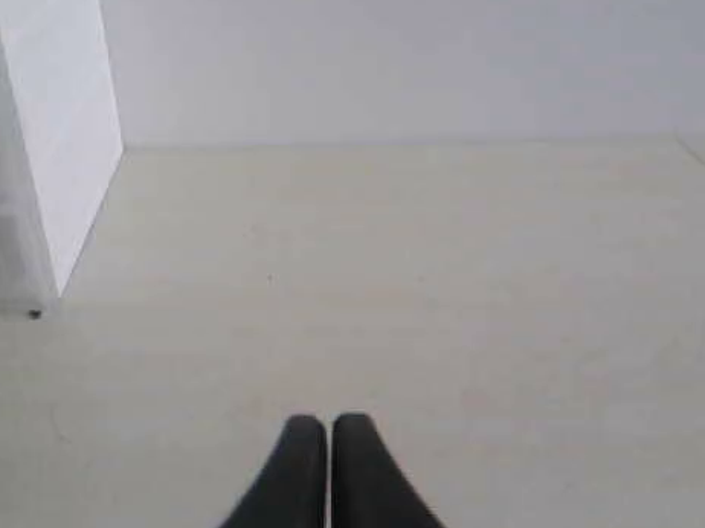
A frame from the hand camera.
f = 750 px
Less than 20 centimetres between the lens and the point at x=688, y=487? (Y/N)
N.
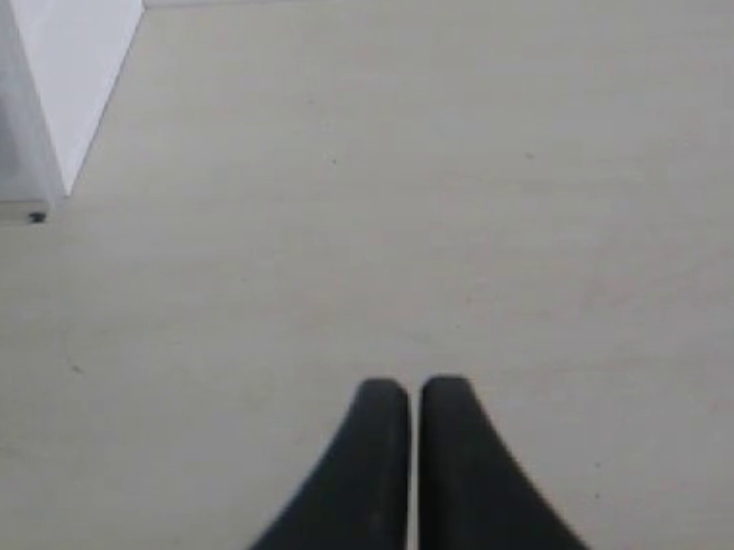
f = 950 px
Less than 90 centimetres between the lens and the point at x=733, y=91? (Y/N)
Y.
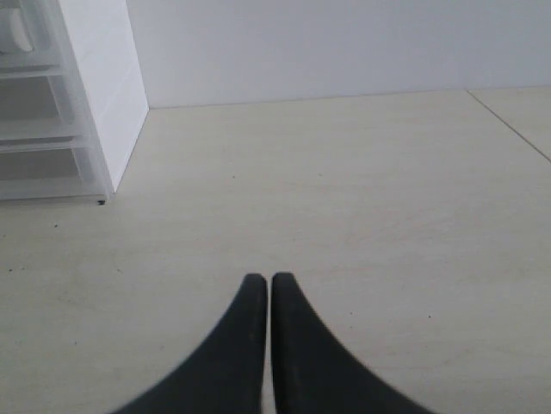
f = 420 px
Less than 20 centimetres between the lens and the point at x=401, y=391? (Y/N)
N.
